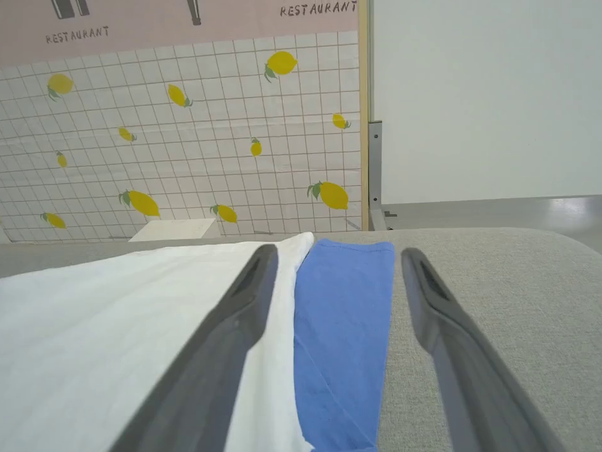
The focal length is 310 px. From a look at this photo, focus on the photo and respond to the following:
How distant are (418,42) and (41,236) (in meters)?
1.360

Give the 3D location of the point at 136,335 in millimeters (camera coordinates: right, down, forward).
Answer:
(-148, 100, 296)

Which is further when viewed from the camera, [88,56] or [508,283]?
[88,56]

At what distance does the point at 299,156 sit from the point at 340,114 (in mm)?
158

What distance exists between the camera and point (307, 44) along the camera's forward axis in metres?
0.730

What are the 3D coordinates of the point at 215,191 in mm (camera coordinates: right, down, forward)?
(-251, -102, 955)

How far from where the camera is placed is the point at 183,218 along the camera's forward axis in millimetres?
1017

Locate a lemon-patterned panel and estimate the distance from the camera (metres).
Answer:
(175,144), 0.897 metres

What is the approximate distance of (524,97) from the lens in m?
0.855

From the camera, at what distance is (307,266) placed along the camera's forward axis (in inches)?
14.25

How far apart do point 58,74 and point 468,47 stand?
1.088m

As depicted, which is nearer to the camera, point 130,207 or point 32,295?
point 32,295

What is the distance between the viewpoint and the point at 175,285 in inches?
14.04

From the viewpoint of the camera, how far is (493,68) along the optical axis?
834 millimetres

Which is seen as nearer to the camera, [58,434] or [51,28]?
[58,434]

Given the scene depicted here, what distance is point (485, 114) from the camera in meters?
0.895

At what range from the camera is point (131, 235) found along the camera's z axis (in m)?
1.080

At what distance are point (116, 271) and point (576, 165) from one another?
125.7 centimetres
